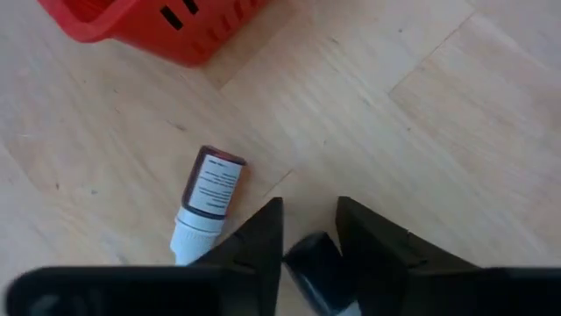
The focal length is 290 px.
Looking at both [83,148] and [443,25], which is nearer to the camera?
[443,25]

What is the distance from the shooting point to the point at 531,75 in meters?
0.100

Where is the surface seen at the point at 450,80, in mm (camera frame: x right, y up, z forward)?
(63, 30, 105)

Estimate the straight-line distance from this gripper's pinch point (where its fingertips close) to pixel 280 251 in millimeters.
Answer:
26

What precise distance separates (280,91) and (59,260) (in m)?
0.123

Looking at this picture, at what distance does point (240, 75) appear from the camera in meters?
0.119

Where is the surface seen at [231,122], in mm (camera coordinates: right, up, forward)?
(-21, 16, 118)

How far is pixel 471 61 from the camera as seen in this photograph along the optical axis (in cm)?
10.4

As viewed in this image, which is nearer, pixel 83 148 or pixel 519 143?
pixel 519 143

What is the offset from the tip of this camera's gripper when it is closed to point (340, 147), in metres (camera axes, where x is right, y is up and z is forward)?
(0.012, 0.024, 0.000)

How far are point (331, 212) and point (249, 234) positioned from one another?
45 mm

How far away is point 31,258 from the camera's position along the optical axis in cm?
12.8

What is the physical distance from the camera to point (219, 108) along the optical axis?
119 mm

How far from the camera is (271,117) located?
115 mm

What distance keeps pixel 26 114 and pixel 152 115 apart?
67 mm

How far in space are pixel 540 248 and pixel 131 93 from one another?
0.555ft

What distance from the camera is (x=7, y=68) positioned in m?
0.138

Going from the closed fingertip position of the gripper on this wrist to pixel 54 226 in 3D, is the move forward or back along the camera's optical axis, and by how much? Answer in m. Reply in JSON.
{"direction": "forward", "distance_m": 0.018}

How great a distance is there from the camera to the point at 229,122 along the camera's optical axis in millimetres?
118

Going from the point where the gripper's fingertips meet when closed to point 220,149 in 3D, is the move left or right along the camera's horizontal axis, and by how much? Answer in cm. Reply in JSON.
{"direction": "left", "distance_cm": 3.6}

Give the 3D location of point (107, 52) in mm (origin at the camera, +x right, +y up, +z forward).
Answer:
(-81, 50, 130)

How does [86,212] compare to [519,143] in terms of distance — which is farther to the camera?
[86,212]

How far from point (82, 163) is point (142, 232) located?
43 millimetres

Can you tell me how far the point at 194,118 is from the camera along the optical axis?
4.74 inches

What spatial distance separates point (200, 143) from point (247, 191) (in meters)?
0.029
